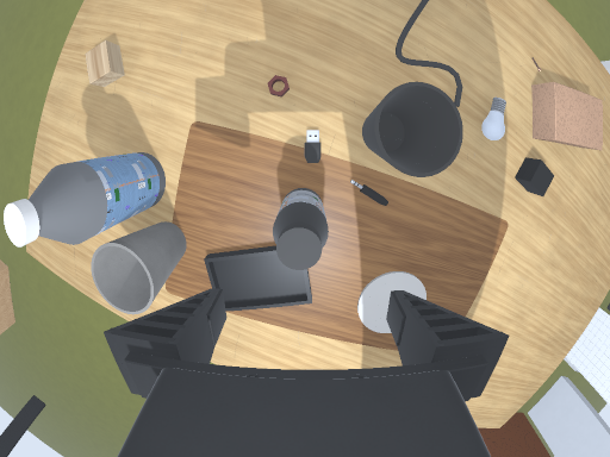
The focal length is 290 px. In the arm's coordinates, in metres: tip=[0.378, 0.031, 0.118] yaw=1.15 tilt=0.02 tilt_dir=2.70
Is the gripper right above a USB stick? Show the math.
USB stick: pixel (312, 146)
Spot straight below the gripper: (307, 264)
Gap right in the image ≈ 0.005 m
Gap up in the image ≈ 0.075 m
Image right, in the arm's axes = (cos(yaw), sin(yaw)) = (cos(1.15), sin(1.15)) = (0.408, 0.913)
Image up, in the arm's axes = (-sin(yaw), cos(yaw)) = (-0.913, 0.408)
Move = gap right × image right + gap up × image up = 0.005 × (0.408, 0.913) + 0.075 × (-0.913, 0.408) = (-0.066, 0.035) m
Target = tip + move = (0.378, 0.031) + (-0.066, 0.035) = (0.312, 0.066) m
Length of the move = √((-0.066)² + 0.035²) = 0.075 m
Lined up (within 0.02 m)? 0.075 ≥ 0.02, so no
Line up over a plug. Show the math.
Plug: pixel (371, 193)
Spot straight below the gripper: (307, 264)
Gap right in the image ≈ 0.065 m
Gap up in the image ≈ 0.029 m
Image right, in the arm's axes = (cos(yaw), sin(yaw)) = (cos(1.15), sin(1.15)) = (0.408, 0.913)
Image up, in the arm's axes = (-sin(yaw), cos(yaw)) = (-0.913, 0.408)
Move = gap right × image right + gap up × image up = 0.065 × (0.408, 0.913) + 0.029 × (-0.913, 0.408) = (0.000, 0.071) m
Target = tip + move = (0.378, 0.031) + (0.000, 0.071) = (0.378, 0.102) m
Length of the move = √(0.000² + 0.071²) = 0.071 m
Lined up before the move (within 0.02 m)? 0.071 ≥ 0.02, so no
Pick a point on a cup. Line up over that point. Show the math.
Cup: pixel (415, 130)
Spot straight below the gripper: (307, 264)
Gap right in the image ≈ 0.102 m
Gap up in the image ≈ 0.096 m
Image right, in the arm's axes = (cos(yaw), sin(yaw)) = (cos(1.15), sin(1.15)) = (0.408, 0.913)
Image up, in the arm's axes = (-sin(yaw), cos(yaw)) = (-0.913, 0.408)
Move = gap right × image right + gap up × image up = 0.102 × (0.408, 0.913) + 0.096 × (-0.913, 0.408) = (-0.046, 0.132) m
Target = tip + move = (0.378, 0.031) + (-0.046, 0.132) = (0.332, 0.163) m
Length of the move = √((-0.046)² + 0.132²) = 0.140 m
Lined up before the move (within 0.02 m)? 0.140 ≥ 0.02, so no
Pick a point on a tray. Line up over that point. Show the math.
Tray: pixel (256, 280)
Spot straight below the gripper: (307, 264)
Gap right in the image ≈ -0.057 m
Gap up in the image ≈ -0.074 m
Image right, in the arm's axes = (cos(yaw), sin(yaw)) = (cos(1.15), sin(1.15)) = (0.408, 0.913)
Image up, in the arm's axes = (-sin(yaw), cos(yaw)) = (-0.913, 0.408)
Move = gap right × image right + gap up × image up = -0.057 × (0.408, 0.913) + (-0.074) × (-0.913, 0.408) = (0.044, -0.082) m
Target = tip + move = (0.378, 0.031) + (0.044, -0.082) = (0.422, -0.051) m
Length of the move = √(0.044² + (-0.082)²) = 0.093 m
Lined up before the move (within 0.02 m)? 0.093 ≥ 0.02, so no
